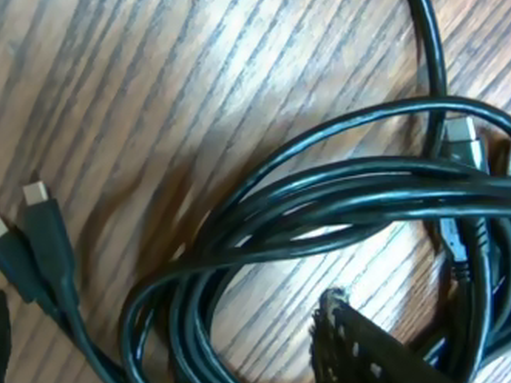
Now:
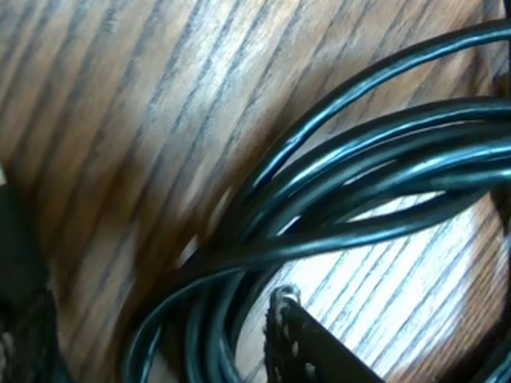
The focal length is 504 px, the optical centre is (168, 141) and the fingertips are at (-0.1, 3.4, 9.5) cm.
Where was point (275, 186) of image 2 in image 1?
[236, 211]
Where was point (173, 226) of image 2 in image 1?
[168, 233]
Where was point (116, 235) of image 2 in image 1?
[126, 237]
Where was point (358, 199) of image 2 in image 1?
[292, 226]
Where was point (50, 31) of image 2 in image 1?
[83, 93]
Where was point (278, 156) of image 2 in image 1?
[244, 189]
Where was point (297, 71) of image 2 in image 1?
[264, 124]
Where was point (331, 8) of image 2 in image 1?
[292, 78]
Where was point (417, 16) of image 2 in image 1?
[361, 85]
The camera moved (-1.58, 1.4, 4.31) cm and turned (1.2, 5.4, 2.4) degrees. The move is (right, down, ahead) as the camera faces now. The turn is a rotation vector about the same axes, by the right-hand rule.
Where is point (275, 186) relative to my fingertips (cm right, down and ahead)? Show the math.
In image 1: (236, 211)
Lens distortion: small
Corrected for the turn = (236, 211) rotated by (-1.2, -5.4, -2.4) degrees = (191, 219)
Shift in x = 191 - 275 = -84 px
Pixels from centre = 191 - 168 = 23 px
Depth = (focal length * move right - pixels from centre * move ahead) / shift = (504 * (-1.58) - 23 * 4.31) / (-84) = (-796.32 - 99.13) / (-84) = -895.45 / (-84) = 10.7 cm
Right of the camera = (x - centre x) * depth / focal length = (275 - 168) * 10.7 / 504 = 2.3 cm
Down from the camera = (y - centre y) * depth / focal length = (186 - 141) * 10.7 / 504 = 1.0 cm
Offset = (right, down, depth) - fingertips = (2.3, 1.0, 10.7) - (-0.1, 3.4, 9.5) = (2.4, -2.4, 1.2) cm
If I closed now, would that point be between the fingertips? no
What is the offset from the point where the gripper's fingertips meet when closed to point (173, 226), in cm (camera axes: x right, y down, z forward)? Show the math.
In image 1: (168, 233)
Lens distortion: small
Corrected for the turn = (168, 233) rotated by (-1.2, -5.4, -2.4) degrees = (124, 245)
Shift in x = 124 - 173 = -49 px
Pixels from centre = 124 - 168 = -44 px
Depth = (focal length * move right - pixels from centre * move ahead) / shift = (504 * (-1.58) - (-44) * 4.31) / (-49) = (-796.32 - (-189.64)) / (-49) = -606.68 / (-49) = 12.4 cm
Right of the camera = (x - centre x) * depth / focal length = (173 - 168) * 12.4 / 504 = 0.1 cm
Down from the camera = (y - centre y) * depth / focal length = (226 - 141) * 12.4 / 504 = 2.1 cm
Offset = (right, down, depth) - fingertips = (0.1, 2.1, 12.4) - (-0.1, 3.4, 9.5) = (0.2, -1.3, 2.9) cm
If I closed now, would that point be between the fingertips? no
